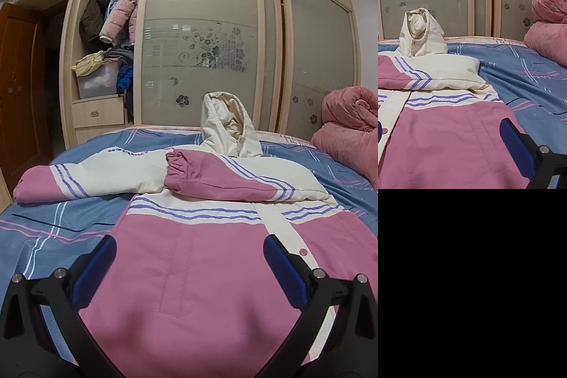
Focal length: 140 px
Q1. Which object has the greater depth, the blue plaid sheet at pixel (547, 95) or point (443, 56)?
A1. point (443, 56)

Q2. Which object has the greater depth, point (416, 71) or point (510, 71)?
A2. point (510, 71)

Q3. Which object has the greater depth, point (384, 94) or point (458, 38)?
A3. point (458, 38)

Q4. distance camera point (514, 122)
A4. approx. 26.3 cm

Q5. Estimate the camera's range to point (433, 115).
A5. approx. 26.8 cm

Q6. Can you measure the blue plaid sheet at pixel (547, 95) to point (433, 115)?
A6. approx. 30.9 cm

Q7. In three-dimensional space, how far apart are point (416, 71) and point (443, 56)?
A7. approx. 12.1 cm

